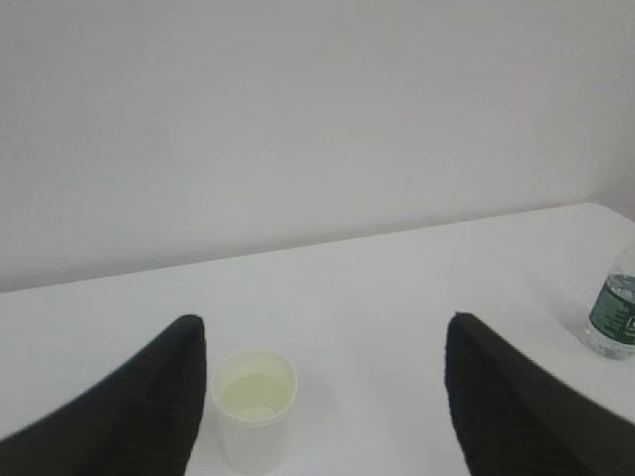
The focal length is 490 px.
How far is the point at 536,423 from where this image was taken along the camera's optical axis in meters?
0.078

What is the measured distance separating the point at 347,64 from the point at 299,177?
161 millimetres

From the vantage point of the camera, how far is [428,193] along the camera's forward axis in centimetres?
77.2

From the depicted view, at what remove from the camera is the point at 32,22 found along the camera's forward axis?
1.580 ft

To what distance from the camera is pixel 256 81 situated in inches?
23.04

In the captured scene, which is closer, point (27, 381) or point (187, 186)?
point (27, 381)

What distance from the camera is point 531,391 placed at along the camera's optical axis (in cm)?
8.4

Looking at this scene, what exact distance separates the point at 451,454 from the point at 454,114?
18.07 inches

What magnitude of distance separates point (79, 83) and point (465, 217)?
23.81 inches

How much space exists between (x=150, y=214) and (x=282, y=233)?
187 mm

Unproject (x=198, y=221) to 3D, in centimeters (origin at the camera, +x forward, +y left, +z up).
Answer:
(66.0, 16.1, 0.0)

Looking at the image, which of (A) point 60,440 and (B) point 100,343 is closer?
(A) point 60,440

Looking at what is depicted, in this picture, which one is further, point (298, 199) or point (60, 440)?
point (298, 199)

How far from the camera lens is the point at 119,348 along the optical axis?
0.522 m

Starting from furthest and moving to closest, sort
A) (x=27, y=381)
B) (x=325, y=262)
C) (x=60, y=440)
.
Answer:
1. (x=325, y=262)
2. (x=27, y=381)
3. (x=60, y=440)

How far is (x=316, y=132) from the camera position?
648mm

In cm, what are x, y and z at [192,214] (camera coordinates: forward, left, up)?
(65.0, 16.6, 0.9)

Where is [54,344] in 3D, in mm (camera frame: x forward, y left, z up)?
(521, 279, -130)

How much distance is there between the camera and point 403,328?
576mm

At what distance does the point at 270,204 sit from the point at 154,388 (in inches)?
23.53

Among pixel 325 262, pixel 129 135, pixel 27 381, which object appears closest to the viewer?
pixel 27 381

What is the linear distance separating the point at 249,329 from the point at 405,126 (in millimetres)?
354

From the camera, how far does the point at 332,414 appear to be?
470 millimetres
